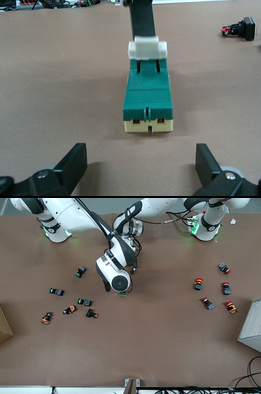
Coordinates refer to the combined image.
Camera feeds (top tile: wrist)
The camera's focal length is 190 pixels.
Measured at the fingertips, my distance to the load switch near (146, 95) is 52 millimeters.
